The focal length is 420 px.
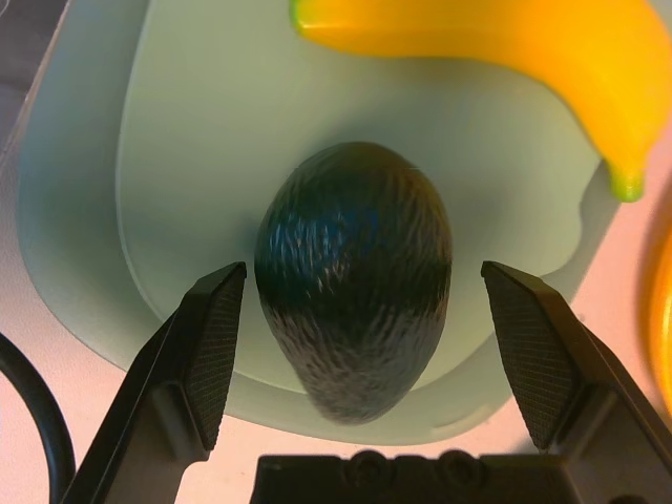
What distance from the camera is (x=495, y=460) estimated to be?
64 millimetres

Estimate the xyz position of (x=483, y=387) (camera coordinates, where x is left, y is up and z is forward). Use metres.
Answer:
(-0.067, -0.060, 0.181)

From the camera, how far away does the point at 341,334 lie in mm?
114

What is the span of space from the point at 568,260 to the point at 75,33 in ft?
0.647

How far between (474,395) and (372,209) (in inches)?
4.61

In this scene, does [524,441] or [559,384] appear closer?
[559,384]

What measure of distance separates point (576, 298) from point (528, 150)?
0.237 feet

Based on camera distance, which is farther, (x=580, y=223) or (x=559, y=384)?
(x=580, y=223)

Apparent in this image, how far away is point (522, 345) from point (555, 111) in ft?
0.339

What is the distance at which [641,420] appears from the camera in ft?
0.231

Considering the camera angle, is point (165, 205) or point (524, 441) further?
point (524, 441)

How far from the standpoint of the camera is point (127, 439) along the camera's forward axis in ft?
0.222

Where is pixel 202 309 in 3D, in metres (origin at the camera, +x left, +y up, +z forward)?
(0.031, -0.014, 0.099)

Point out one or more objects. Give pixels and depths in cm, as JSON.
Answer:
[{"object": "avocado", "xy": [353, 289], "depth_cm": 11.0}]

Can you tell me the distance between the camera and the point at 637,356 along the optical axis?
19.6 centimetres

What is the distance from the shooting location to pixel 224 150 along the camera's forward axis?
13.7 cm

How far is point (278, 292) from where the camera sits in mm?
119

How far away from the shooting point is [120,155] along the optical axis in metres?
0.131
